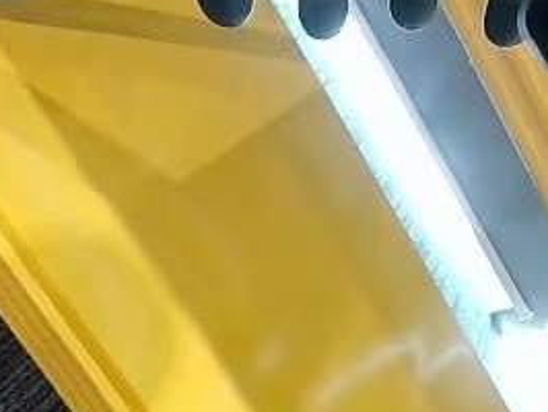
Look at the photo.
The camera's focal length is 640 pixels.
[request] What margin of depth does the spot at pixel (332, 108) have over the spot at pixel (157, 398)? No need to be exact.
[reply] About 12 inches.
[request] the depth at the spot at pixel (106, 402)? No need to be exact.
[reply] About 17 inches.
[request] How much is the distance from the spot at pixel (130, 50) to the spot at pixel (106, 402)? No need to be exact.
[reply] About 11 inches.
[request] How far from the spot at pixel (77, 54) is the spot at pixel (192, 386)? No need to be exact.
[reply] About 11 inches.
[request] I'm wondering how far the spot at pixel (157, 398) is from the spot at pixel (332, 108). No need to be exact.
[reply] About 17 inches.
